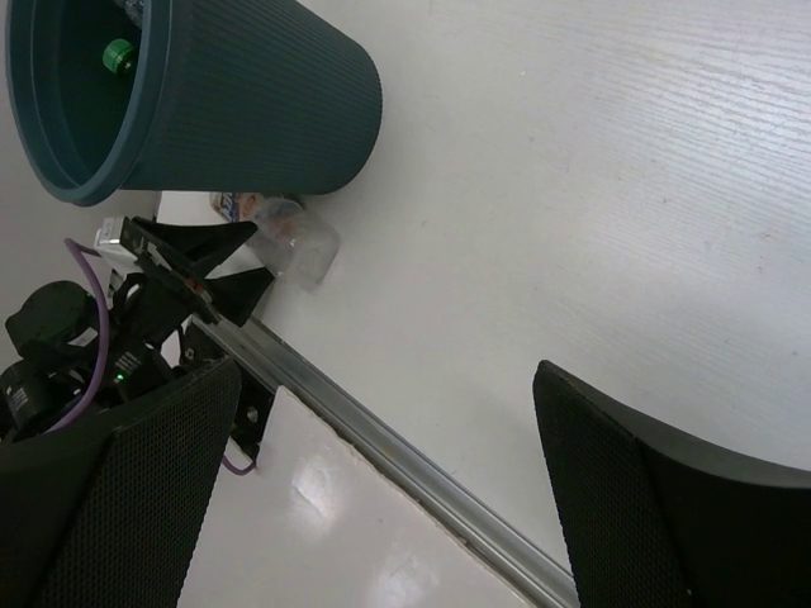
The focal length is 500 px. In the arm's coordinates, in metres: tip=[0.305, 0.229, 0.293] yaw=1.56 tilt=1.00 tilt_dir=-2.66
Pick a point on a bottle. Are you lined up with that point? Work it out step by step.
Bottle: at (294, 241)
Spot straight below the gripper: (615, 319)
Gap right in the image ≈ -0.304 m
Gap up in the image ≈ 0.068 m
Image right, in the arm's axes = (cos(yaw), sin(yaw)) = (cos(1.56), sin(1.56)) = (0.011, 1.000)
Image up, in the arm's axes = (-sin(yaw), cos(yaw)) = (-1.000, 0.011)
Move = gap right × image right + gap up × image up = -0.304 × (0.011, 1.000) + 0.068 × (-1.000, 0.011) = (-0.071, -0.303) m
Target = tip + move = (0.305, 0.229) + (-0.071, -0.303) = (0.234, -0.074) m
Distance to move = √((-0.071)² + (-0.303)²) = 0.311 m
Lined up (within 0.02 m)? 0.311 ≥ 0.02, so no
